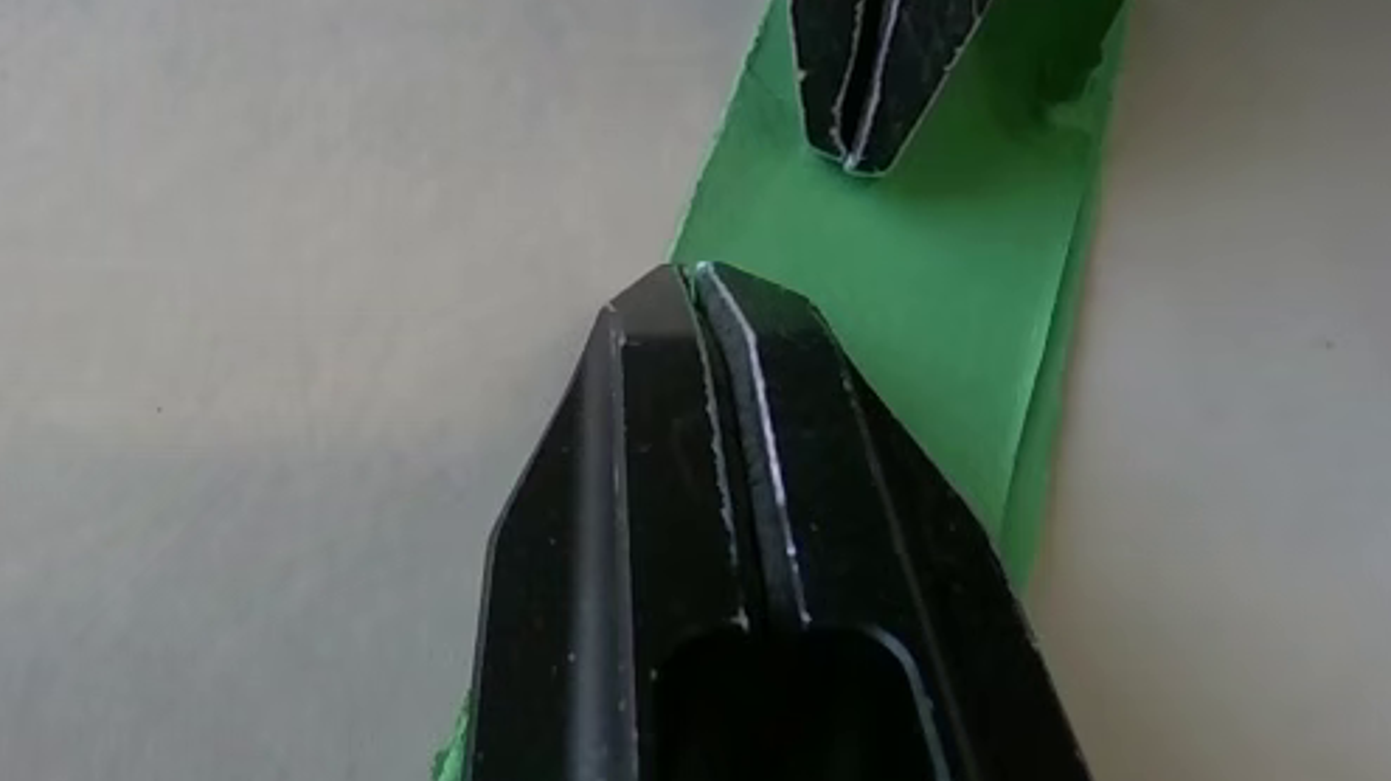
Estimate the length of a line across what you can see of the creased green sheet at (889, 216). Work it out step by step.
Physical span ≈ 3.7 cm
Opposite edges: (700, 182), (1082, 251)
Apparent span = √((1082 - 700)² + (251 - 182)²) = 388 px
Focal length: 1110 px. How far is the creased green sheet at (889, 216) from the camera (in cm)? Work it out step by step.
Distance from the camera = focal length × physical span / apparent span = 1110 × 3.7 / 388 = 10.6 cm
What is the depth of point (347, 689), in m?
0.09
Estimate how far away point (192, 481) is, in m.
0.10
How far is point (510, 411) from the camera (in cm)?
9.7
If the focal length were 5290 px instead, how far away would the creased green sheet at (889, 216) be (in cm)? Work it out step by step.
Distance from the camera = focal length × physical span / apparent span = 5290 × 3.7 / 388 = 50.4 cm
